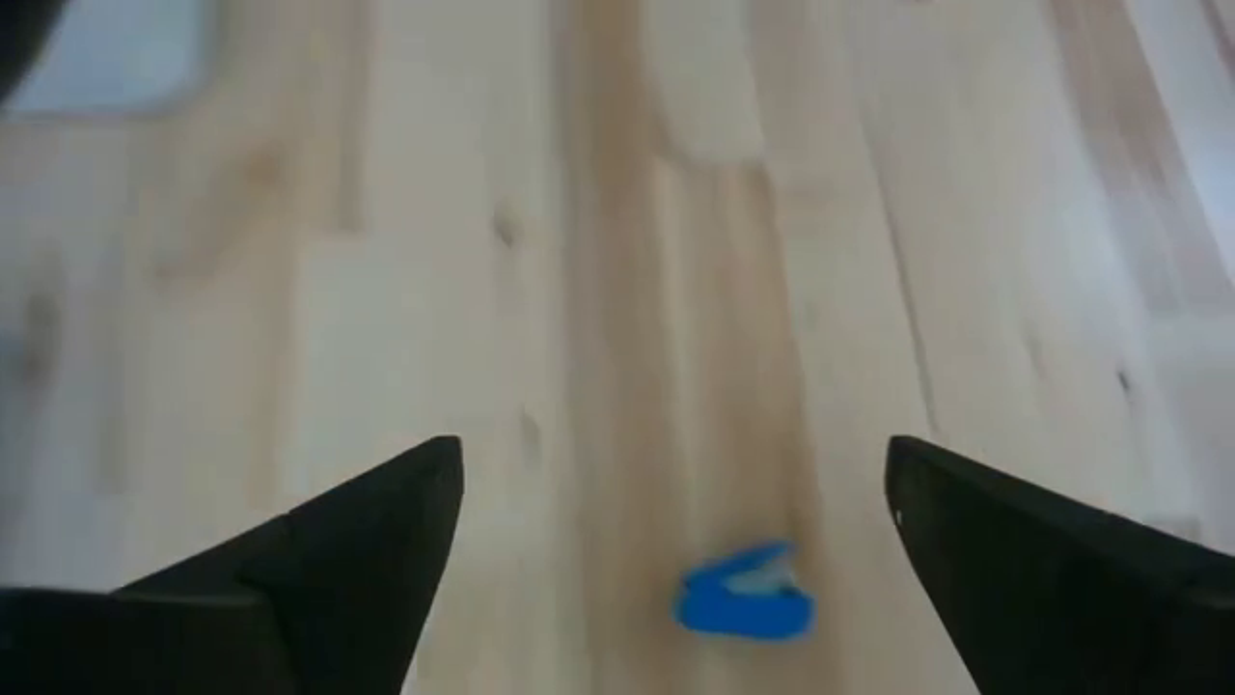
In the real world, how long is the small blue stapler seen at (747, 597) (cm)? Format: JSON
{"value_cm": 3.8}
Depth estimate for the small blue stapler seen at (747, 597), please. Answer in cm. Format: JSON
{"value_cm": 18.3}
